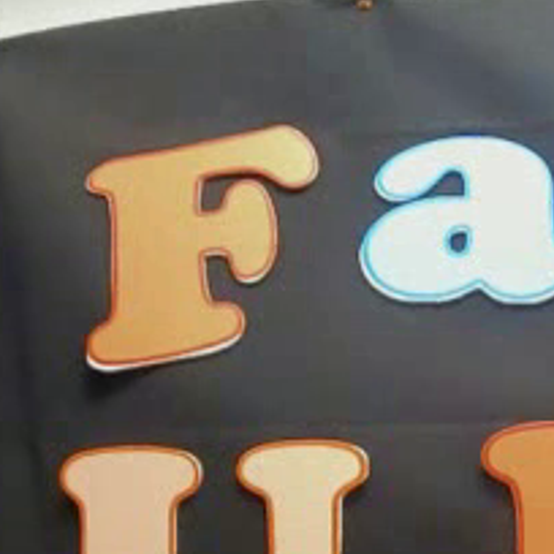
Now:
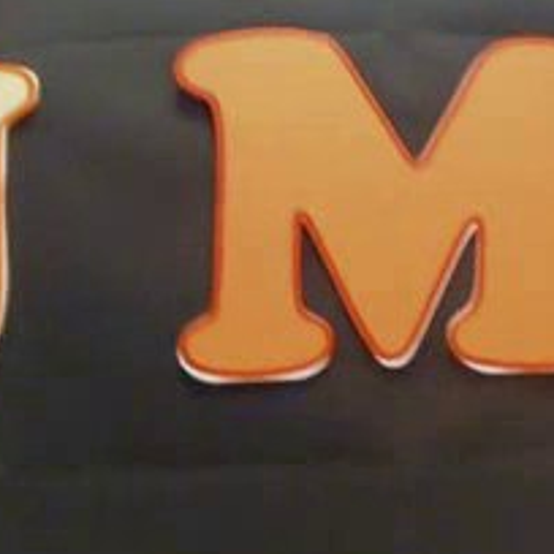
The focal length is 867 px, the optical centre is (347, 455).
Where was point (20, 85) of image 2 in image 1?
[352, 461]
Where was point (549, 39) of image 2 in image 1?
out of view
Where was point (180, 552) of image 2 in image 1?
out of view
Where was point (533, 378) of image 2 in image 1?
out of view
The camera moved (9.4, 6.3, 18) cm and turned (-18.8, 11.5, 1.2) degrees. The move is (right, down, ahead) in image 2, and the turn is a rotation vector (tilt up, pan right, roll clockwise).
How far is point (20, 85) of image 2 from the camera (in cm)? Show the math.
Match in image 1: (352, 461)
Lens distortion: too large to triangulate
Depth by eye: about 60.9 cm
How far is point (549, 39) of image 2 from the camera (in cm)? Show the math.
Match in image 1: out of view, so can't triangulate
Depth by eye: about 63.1 cm
